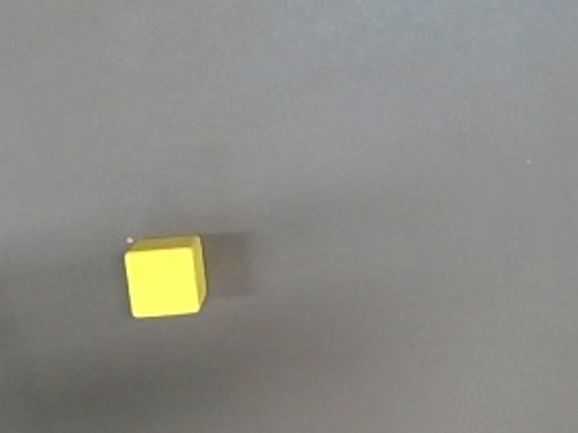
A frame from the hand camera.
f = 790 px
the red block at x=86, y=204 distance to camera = Not in view
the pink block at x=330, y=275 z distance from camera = No pink block in this image
the spot at pixel x=468, y=82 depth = 582 millimeters
